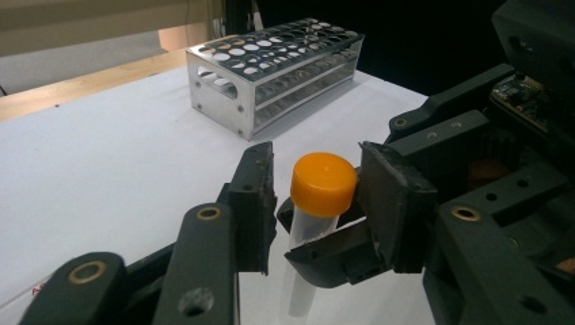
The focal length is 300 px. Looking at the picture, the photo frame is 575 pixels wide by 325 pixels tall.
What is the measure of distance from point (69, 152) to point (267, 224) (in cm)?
29.7

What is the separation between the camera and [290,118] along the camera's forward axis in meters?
0.38

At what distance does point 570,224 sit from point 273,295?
0.563 feet

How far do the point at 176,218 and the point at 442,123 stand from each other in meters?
0.21

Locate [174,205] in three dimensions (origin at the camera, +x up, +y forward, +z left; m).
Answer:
(-0.037, 0.256, 0.098)

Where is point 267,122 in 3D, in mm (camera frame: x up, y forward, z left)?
(47, 344, 22)

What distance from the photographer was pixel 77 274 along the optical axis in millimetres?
57

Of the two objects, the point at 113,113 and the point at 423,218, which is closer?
the point at 423,218

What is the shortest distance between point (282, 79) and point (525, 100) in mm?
252

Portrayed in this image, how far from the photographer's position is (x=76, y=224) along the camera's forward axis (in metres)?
0.23

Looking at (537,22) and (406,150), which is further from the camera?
(406,150)

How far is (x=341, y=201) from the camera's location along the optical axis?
0.09 metres

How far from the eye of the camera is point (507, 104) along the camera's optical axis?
0.358 feet

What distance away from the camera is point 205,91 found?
340 mm

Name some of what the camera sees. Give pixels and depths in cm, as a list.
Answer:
- metal rack [271,67]: 31.5 cm
- orange cap [324,183]: 9.2 cm

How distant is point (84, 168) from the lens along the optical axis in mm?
278

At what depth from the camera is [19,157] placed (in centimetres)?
27.9

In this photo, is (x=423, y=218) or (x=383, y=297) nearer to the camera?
(x=423, y=218)
